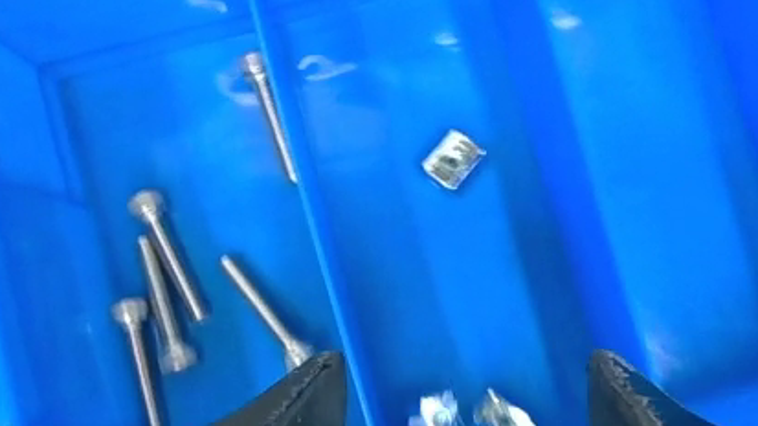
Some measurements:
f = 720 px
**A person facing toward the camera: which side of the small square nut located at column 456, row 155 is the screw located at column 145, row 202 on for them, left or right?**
right

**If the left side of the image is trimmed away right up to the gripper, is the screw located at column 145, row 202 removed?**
yes

